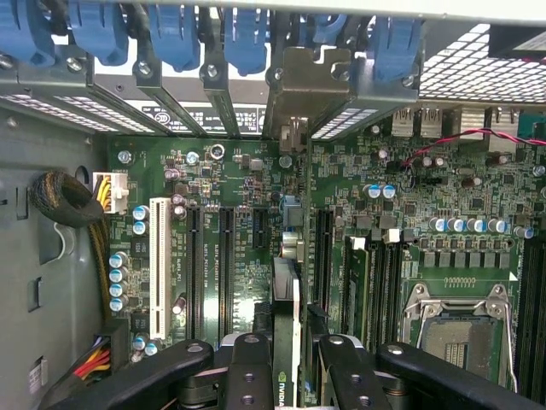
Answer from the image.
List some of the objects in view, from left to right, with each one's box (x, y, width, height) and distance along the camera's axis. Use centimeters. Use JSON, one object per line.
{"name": "blue plastic clip", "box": [0, 0, 55, 67], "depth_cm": 8.6}
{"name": "blue plastic clip", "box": [68, 0, 61, 66], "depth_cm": 8.6}
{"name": "white power connector", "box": [93, 173, 36, 41], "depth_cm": 19.1}
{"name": "green motherboard", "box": [108, 132, 438, 254], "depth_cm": 21.8}
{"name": "metal bracket", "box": [133, 51, 73, 84], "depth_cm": 10.1}
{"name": "blue plastic clip", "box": [148, 5, 52, 67], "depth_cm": 8.6}
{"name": "white PCI slot", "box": [149, 197, 22, 143], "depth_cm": 20.0}
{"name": "black expansion slot", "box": [186, 208, 18, 131], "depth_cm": 21.3}
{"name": "metal bracket", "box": [200, 9, 40, 128], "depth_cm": 10.1}
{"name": "black expansion slot", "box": [218, 208, 17, 131], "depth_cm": 21.3}
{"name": "blue plastic clip", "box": [224, 9, 43, 67], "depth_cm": 9.2}
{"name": "black expansion slot", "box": [253, 208, 16, 41], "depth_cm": 21.3}
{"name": "metal bracket", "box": [264, 48, 88, 105], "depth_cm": 10.7}
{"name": "black expansion slot", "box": [313, 210, 21, 103], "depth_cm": 21.3}
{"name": "blue plastic clip", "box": [313, 15, 34, 30], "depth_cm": 9.4}
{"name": "black expansion slot", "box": [367, 242, 35, 111], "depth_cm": 21.5}
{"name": "blue plastic clip", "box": [371, 17, 50, 65], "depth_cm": 9.1}
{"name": "black expansion slot", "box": [514, 237, 32, 168], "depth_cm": 23.0}

